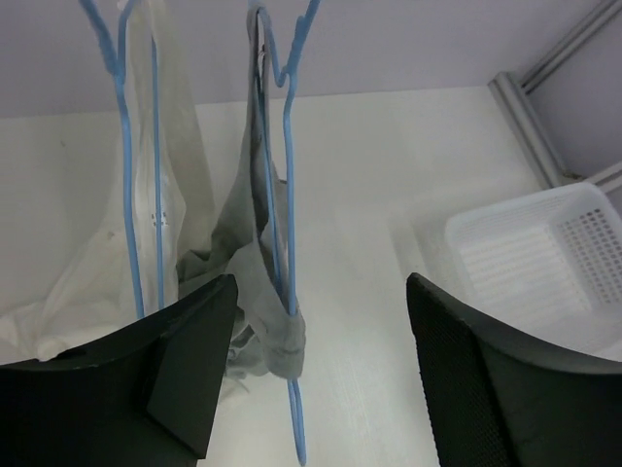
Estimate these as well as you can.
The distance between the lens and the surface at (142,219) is 33.1 centimeters.
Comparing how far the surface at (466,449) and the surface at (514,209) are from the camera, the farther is the surface at (514,209).
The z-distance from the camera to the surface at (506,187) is 75.7 centimeters.
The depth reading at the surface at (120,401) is 6.7 centimeters.
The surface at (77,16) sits 45.1 centimeters from the camera.
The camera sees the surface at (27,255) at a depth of 51.5 centimeters.
